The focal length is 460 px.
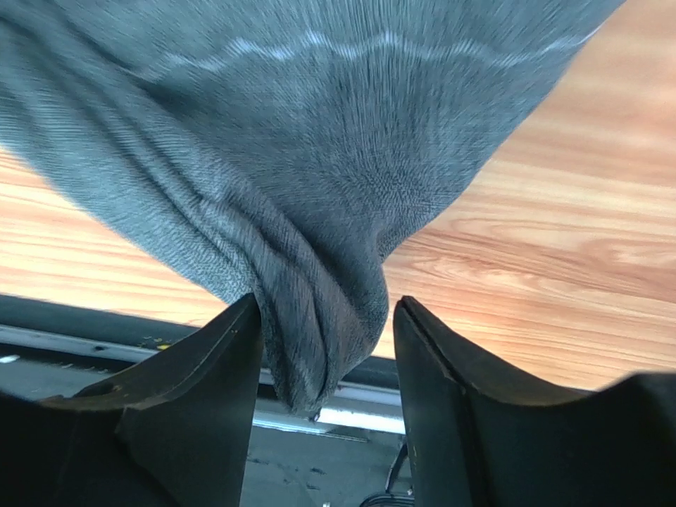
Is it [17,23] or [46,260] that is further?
[46,260]

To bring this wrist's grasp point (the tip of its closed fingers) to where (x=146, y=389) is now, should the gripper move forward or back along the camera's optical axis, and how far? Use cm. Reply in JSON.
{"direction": "back", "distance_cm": 7.6}

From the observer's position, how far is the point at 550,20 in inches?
5.51

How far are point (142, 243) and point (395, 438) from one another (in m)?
0.17

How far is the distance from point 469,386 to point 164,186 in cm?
11.9

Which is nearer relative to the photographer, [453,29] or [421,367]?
[421,367]

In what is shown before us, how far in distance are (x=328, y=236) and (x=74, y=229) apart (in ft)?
0.37

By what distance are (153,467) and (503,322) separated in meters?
0.18

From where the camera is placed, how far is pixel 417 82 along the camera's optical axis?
0.492 feet

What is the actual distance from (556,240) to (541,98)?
0.06 m

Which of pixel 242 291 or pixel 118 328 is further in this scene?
pixel 118 328

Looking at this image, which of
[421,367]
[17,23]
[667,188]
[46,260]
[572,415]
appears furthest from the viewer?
[46,260]

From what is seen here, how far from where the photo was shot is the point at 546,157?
0.17 m

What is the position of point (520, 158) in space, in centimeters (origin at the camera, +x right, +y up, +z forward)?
(6.8, 3.6, 17.0)

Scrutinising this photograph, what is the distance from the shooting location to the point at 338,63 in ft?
0.48

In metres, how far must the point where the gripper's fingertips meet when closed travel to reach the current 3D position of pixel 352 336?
0.02

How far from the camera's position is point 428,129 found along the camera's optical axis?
0.523ft

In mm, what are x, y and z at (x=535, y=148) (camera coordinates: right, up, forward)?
(73, 39, 168)

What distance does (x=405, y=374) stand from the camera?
0.12 m

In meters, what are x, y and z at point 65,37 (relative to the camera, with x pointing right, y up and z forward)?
(-0.087, 0.069, 0.142)

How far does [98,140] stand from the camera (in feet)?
0.48

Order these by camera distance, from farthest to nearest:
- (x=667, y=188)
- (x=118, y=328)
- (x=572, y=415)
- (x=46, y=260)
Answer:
(x=118, y=328) → (x=46, y=260) → (x=667, y=188) → (x=572, y=415)

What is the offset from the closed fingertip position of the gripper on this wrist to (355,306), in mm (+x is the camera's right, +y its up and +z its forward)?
(10, -2, 14)

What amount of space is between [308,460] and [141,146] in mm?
192

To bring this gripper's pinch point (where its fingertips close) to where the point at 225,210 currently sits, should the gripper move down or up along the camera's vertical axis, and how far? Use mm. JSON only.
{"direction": "up", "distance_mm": 31}

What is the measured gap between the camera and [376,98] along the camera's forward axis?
0.15m

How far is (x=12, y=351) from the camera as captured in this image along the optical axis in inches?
8.87
